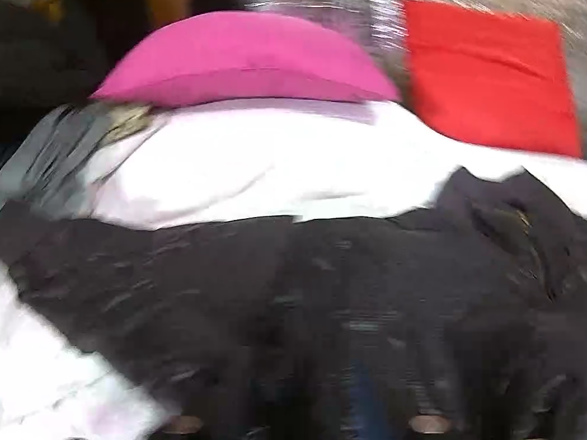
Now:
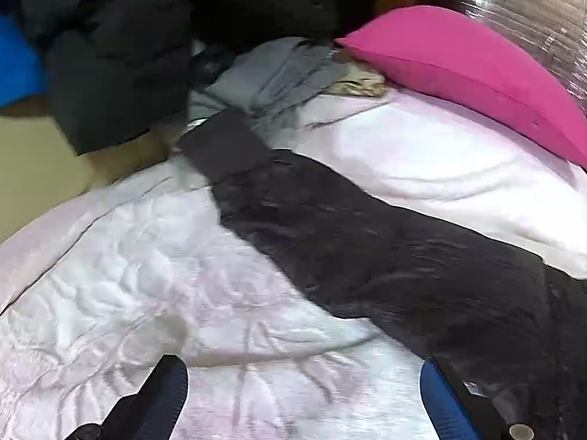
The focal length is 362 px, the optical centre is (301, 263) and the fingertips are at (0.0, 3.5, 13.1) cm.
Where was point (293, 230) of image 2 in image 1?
[62, 290]
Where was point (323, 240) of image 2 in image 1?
[80, 291]
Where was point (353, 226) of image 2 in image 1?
[106, 267]
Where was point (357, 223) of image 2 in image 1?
[110, 262]
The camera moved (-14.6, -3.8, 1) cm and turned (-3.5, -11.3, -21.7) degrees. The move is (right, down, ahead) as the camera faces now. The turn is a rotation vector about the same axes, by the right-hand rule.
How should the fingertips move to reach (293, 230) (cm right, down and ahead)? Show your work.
In image 1: (62, 290)
Lens distortion: too large to triangulate
Depth ≈ 30.6 cm
Right of the camera = (x − centre x) × depth / focal length = (293 − 301) × 30.6 / 362 = -0.7 cm
Down from the camera = (y − centre y) × depth / focal length = (230 − 263) × 30.6 / 362 = -2.8 cm
Offset = (right, down, depth) − fingertips = (-0.7, -2.8, 30.6) − (0.0, 3.5, 13.1) = (-0.7, -6.3, 17.5) cm
Would closing now pinch that exact spot? no
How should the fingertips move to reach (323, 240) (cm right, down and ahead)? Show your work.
In image 1: (80, 291)
Lens distortion: too large to triangulate
Depth ≈ 29.0 cm
Right of the camera = (x − centre x) × depth / focal length = (323 − 301) × 29.0 / 362 = 1.8 cm
Down from the camera = (y − centre y) × depth / focal length = (240 − 263) × 29.0 / 362 = -1.8 cm
Offset = (right, down, depth) − fingertips = (1.8, -1.8, 29.0) − (0.0, 3.5, 13.1) = (1.8, -5.3, 15.9) cm
Would closing now pinch that exact spot? no
